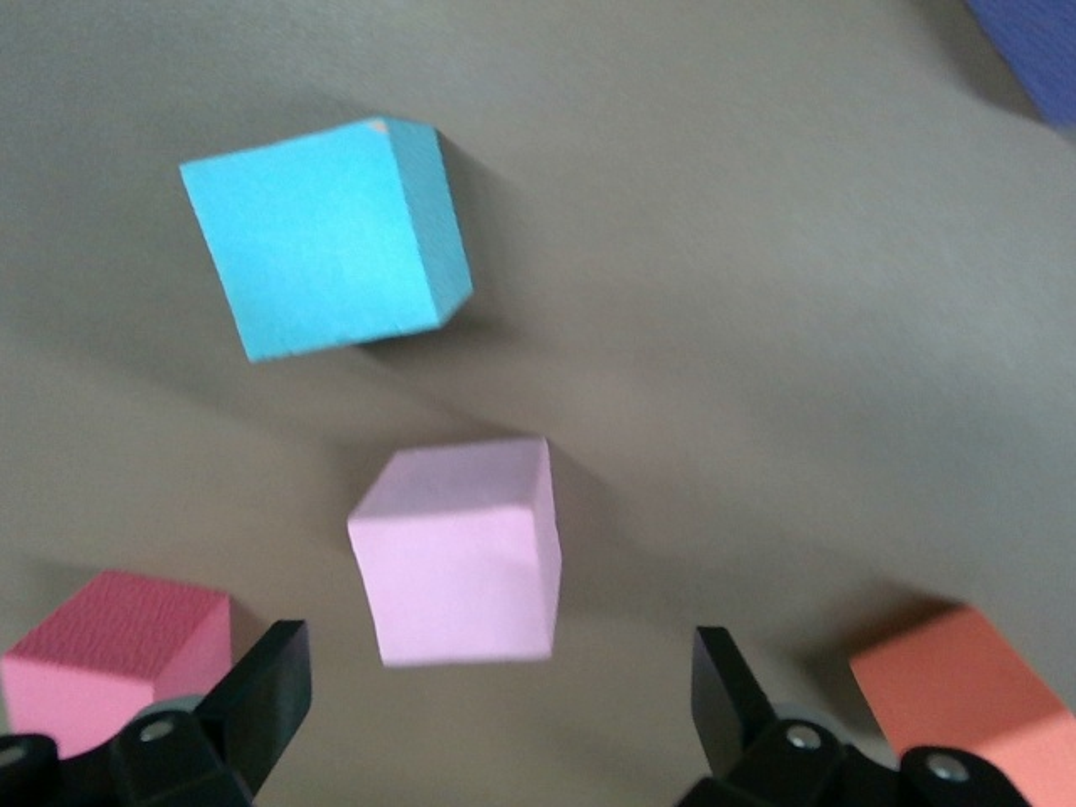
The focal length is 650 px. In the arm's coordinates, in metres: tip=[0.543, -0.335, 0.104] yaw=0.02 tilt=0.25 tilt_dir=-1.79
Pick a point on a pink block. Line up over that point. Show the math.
Pink block: pixel (131, 643)
Spot straight below the gripper: (520, 550)
Error right in the image ≈ -0.164 m
Error up in the image ≈ -0.061 m
Image right, in the arm's axes = (cos(yaw), sin(yaw)) = (cos(0.02), sin(0.02)) = (1.000, 0.020)
Image up, in the arm's axes = (-sin(yaw), cos(yaw)) = (-0.020, 1.000)
Move = error right × image right + error up × image up = -0.164 × (1.000, 0.020) + (-0.061) × (-0.020, 1.000) = (-0.163, -0.064) m
Target = tip + move = (0.543, -0.335) + (-0.163, -0.064) = (0.380, -0.399) m
Distance to move = √((-0.163)² + (-0.064)²) = 0.175 m
Lined up before moving (within 0.02 m)? 0.175 ≥ 0.02, so no
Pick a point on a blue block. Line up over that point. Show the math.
Blue block: pixel (1033, 32)
Spot straight below the gripper: (520, 550)
Error right in the image ≈ 0.152 m
Error up in the image ≈ 0.152 m
Image right, in the arm's axes = (cos(yaw), sin(yaw)) = (cos(0.02), sin(0.02)) = (1.000, 0.020)
Image up, in the arm's axes = (-sin(yaw), cos(yaw)) = (-0.020, 1.000)
Move = error right × image right + error up × image up = 0.152 × (1.000, 0.020) + 0.152 × (-0.020, 1.000) = (0.149, 0.155) m
Target = tip + move = (0.543, -0.335) + (0.149, 0.155) = (0.692, -0.180) m
Distance to move = √(0.149² + 0.155²) = 0.215 m
Lined up before moving (within 0.02 m)? 0.215 ≥ 0.02, so no
